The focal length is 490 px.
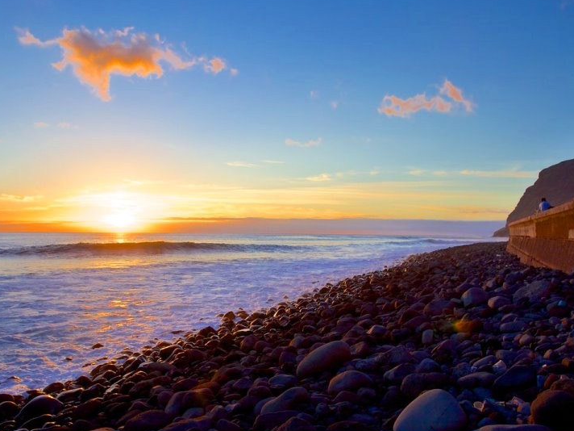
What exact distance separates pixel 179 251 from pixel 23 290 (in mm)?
20457

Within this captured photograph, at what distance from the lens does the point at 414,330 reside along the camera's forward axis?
4.13 m

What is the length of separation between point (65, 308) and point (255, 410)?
21.6 ft

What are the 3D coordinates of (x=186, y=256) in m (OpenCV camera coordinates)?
(-5.50, 2.25, 26.54)

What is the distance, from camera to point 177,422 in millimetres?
2724

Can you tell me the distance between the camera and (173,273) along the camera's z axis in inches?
606

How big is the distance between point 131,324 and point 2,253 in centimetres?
2479

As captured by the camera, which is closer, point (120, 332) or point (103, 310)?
point (120, 332)

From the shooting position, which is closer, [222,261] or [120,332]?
[120,332]

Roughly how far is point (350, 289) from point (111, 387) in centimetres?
573

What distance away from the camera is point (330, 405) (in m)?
2.69

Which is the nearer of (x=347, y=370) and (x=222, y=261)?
(x=347, y=370)

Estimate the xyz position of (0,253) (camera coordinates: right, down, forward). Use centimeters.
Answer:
(-1633, 216, 2761)

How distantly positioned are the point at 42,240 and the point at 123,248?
19.3 m

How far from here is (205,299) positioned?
9.73m

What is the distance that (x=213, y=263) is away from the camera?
66.0 feet

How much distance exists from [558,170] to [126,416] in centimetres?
7217

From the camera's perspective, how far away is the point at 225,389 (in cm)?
340

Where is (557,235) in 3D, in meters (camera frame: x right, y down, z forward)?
(3.75, 0.28, 6.76)

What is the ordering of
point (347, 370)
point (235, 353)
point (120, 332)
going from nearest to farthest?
point (347, 370) → point (235, 353) → point (120, 332)

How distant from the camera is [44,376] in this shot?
4653 millimetres

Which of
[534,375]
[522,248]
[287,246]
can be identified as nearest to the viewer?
[534,375]

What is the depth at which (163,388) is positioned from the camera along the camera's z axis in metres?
3.66
